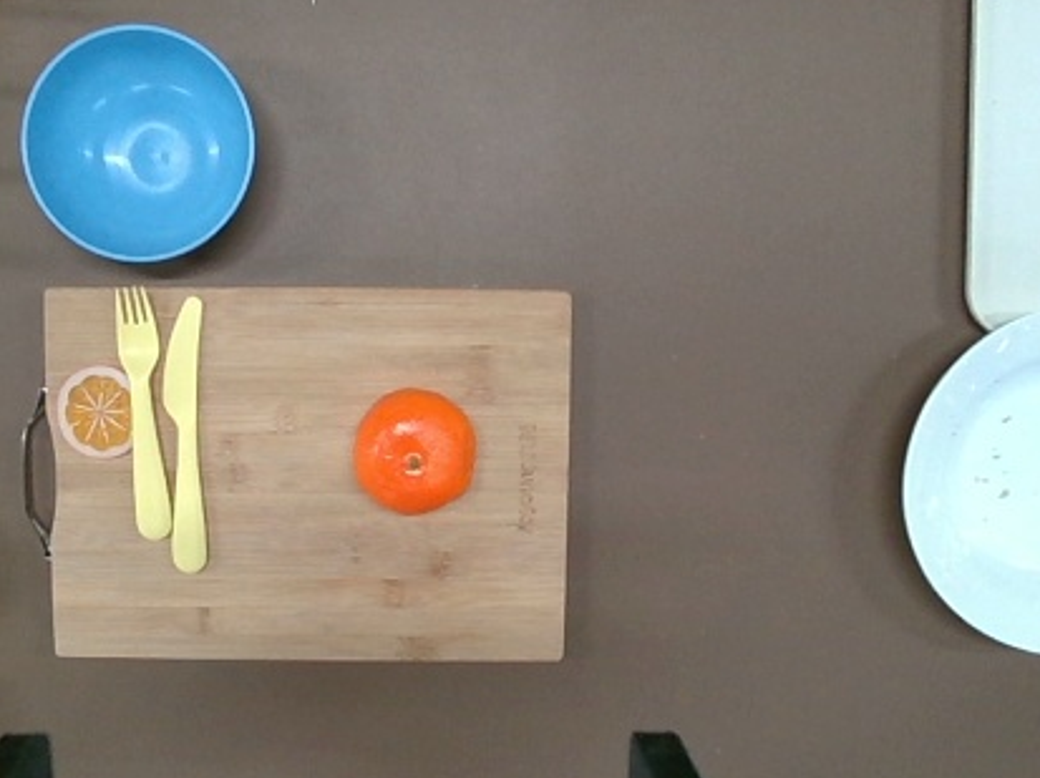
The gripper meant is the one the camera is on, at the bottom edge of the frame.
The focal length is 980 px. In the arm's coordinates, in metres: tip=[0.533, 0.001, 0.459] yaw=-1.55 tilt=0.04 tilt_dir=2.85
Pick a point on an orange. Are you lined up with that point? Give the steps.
Orange: pixel (416, 436)
Where the gripper would land: (396, 409)
Offset right in the picture ≈ 0.011 m
Offset up in the picture ≈ -0.015 m
Picture right, in the arm's axes = (cos(yaw), sin(yaw)) = (cos(-1.55), sin(-1.55)) = (0.021, -1.000)
Picture up, in the arm's axes = (-sin(yaw), cos(yaw)) = (1.000, 0.021)
Move = offset right * picture right + offset up * picture up = 0.011 * (0.021, -1.000) + (-0.015) * (1.000, 0.021) = (-0.015, -0.011) m
Goal = tip + move = (0.533, 0.001) + (-0.015, -0.011) = (0.518, -0.010) m
Length of the move = sqrt((-0.015)^2 + (-0.011)^2) = 0.019 m
Lined up (within 0.02 m)? 0.019 < 0.02, so yes
